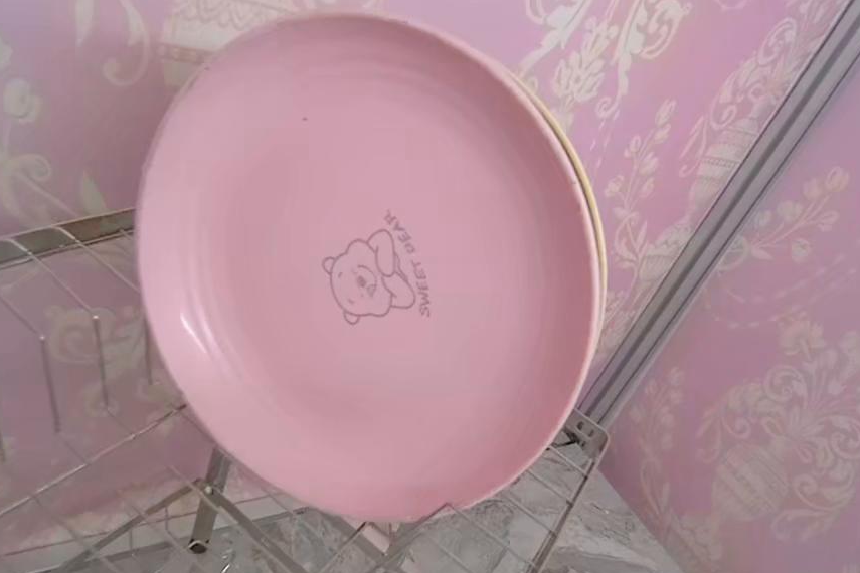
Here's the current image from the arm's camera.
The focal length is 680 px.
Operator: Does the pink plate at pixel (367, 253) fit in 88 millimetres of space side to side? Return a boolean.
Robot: false
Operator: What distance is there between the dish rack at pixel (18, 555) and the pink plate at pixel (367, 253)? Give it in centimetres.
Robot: Around 42.6 centimetres.
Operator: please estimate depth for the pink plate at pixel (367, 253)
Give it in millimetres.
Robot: The camera is 295 millimetres from the pink plate at pixel (367, 253).
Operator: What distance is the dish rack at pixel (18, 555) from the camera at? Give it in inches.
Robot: Around 21.1 inches.
